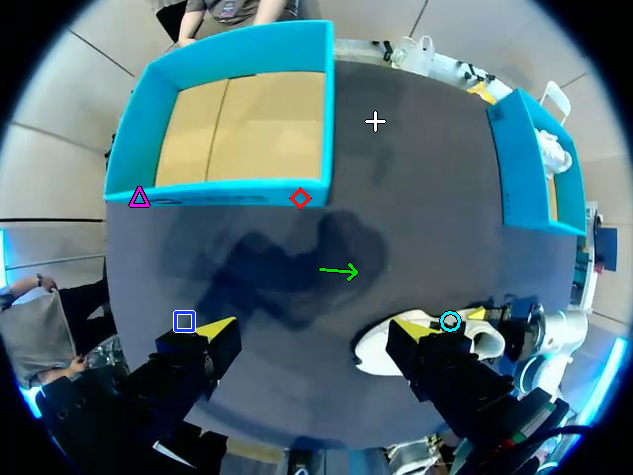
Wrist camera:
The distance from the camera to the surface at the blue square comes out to 36 cm.
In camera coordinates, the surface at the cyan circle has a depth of 31 cm.
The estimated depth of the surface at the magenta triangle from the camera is 21 cm.
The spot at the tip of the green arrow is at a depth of 34 cm.
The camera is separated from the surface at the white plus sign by 33 cm.
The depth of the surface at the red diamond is 27 cm.
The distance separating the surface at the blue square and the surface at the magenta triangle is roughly 27 cm.
